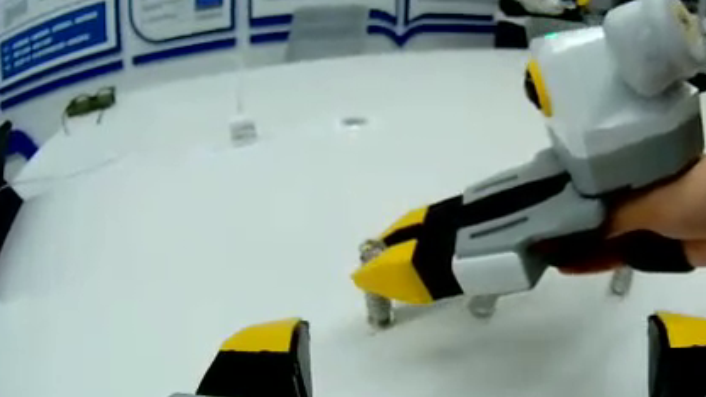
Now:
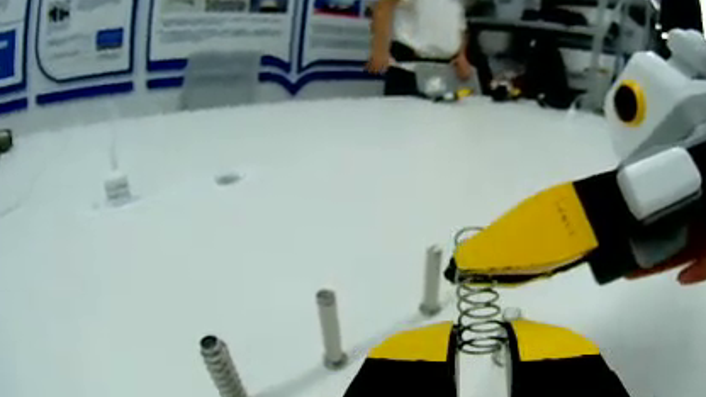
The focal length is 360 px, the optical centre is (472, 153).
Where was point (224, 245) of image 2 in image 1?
[359, 178]
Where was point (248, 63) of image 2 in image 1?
[356, 17]
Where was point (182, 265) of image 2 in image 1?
[317, 196]
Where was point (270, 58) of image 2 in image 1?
[377, 12]
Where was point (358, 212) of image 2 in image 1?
[486, 153]
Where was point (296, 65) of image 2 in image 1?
[402, 18]
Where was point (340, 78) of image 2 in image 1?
[448, 31]
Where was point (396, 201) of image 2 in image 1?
[520, 145]
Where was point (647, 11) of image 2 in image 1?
out of view
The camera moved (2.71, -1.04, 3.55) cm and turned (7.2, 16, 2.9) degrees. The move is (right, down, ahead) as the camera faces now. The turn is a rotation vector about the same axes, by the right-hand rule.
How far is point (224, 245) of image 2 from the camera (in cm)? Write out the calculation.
Match in image 1: (359, 178)
Lens distortion: too large to triangulate
Estimated depth ≈ 28.5 cm
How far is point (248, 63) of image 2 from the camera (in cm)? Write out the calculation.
Match in image 1: (356, 17)
Lens distortion: too large to triangulate
Estimated depth ≈ 145.0 cm
